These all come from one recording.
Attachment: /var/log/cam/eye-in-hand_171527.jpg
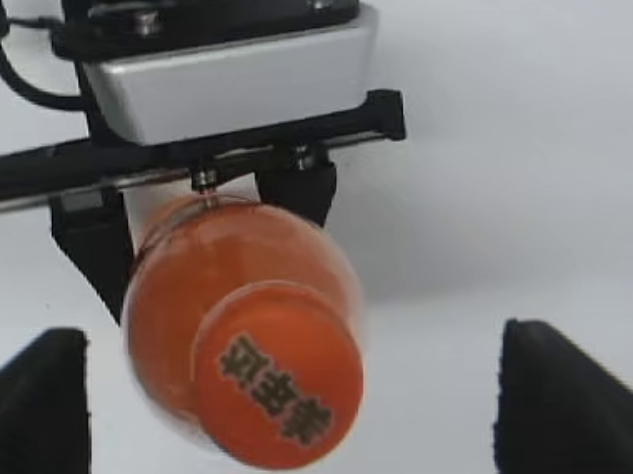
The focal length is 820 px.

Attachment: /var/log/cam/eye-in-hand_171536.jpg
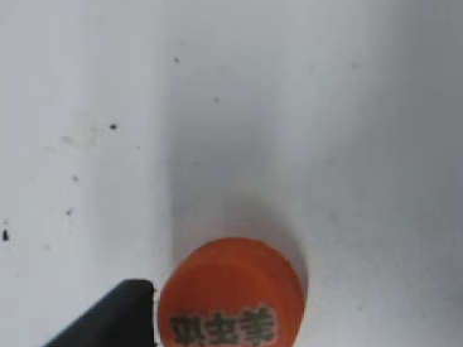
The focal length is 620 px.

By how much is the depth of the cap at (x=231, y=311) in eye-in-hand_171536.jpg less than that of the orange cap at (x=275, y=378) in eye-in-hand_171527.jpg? 0.024m
